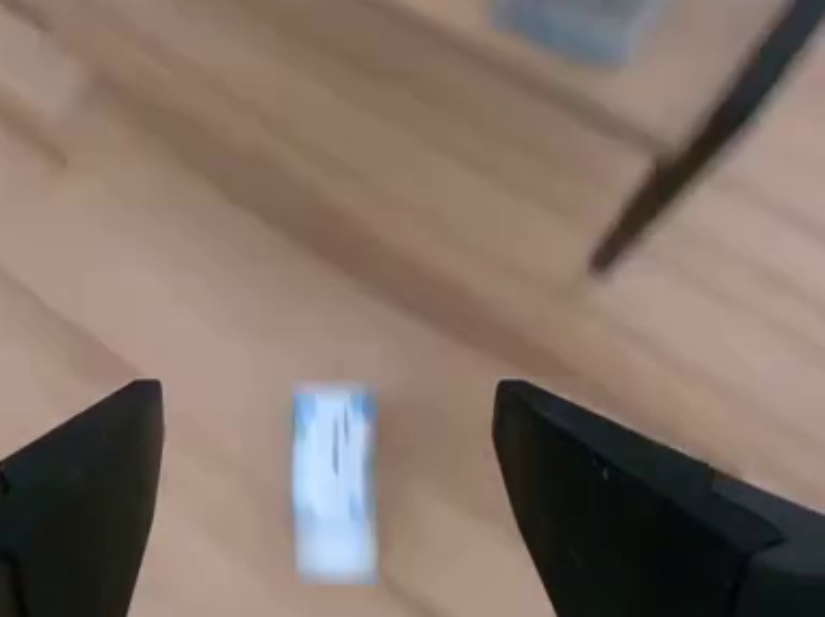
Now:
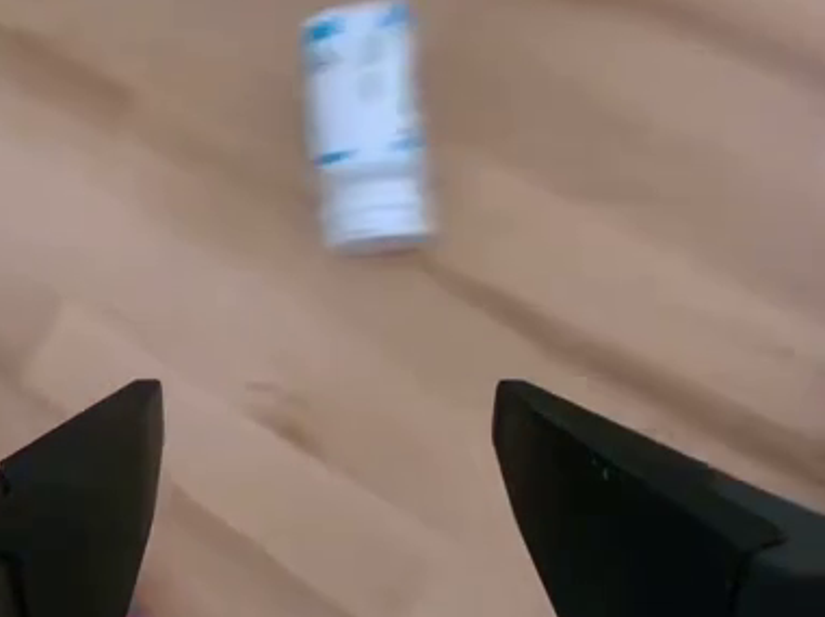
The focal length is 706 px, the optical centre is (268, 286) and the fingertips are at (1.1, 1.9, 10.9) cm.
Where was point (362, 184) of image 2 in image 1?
[325, 535]
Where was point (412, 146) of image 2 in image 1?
[364, 512]
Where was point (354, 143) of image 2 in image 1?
[321, 503]
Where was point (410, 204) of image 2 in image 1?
[361, 555]
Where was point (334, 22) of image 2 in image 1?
[314, 403]
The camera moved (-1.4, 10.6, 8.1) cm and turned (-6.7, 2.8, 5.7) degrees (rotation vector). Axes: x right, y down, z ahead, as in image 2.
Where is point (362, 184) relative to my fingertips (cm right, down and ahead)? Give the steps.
Same point in image 1: (325, 535)
Lens distortion: small
Without the rotation = (325, 535) rotated by (6.7, -2.8, -5.7) degrees = (309, 440)
Shift in y = 440 - 184 = 256 px
Pixels from centre = 440 - 286 = 154 px
Depth = (focal length * move down - pixels from centre * move ahead) / shift = (706 * 10.6 - 154 * 8.1) / 256 = (7483.6 - 1247.4) / 256 = 6236.2 / 256 = 24.4 cm
Right of the camera = (x - centre x) * depth / focal length = (362 - 268) * 24.4 / 706 = 3.2 cm
Down from the camera = (y - centre y) * depth / focal length = (184 - 286) * 24.4 / 706 = -3.5 cm
From the fingertips = (right, down, depth) - fingertips = (3.2, -3.5, 24.4) - (1.1, 1.9, 10.9) = (2.1, -5.4, 13.5) cm
Would the fingertips close on that exact spot? no
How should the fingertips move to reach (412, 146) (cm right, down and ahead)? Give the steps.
Same point in image 1: (364, 512)
Lens distortion: small
Without the rotation = (364, 512) rotated by (6.7, -2.8, -5.7) degrees = (344, 414)
Shift in y = 414 - 146 = 268 px
Pixels from centre = 414 - 286 = 128 px
Depth = (focal length * move down - pixels from centre * move ahead) / shift = (706 * 10.6 - 128 * 8.1) / 268 = (7483.6 - 1036.8) / 268 = 6446.8 / 268 = 24.1 cm
Right of the camera = (x - centre x) * depth / focal length = (412 - 268) * 24.1 / 706 = 4.9 cm
Down from the camera = (y - centre y) * depth / focal length = (146 - 286) * 24.1 / 706 = -4.8 cm
From the fingertips = (right, down, depth) - fingertips = (4.9, -4.8, 24.1) - (1.1, 1.9, 10.9) = (3.8, -6.7, 13.2) cm
Would the fingertips close on that exact spot? no
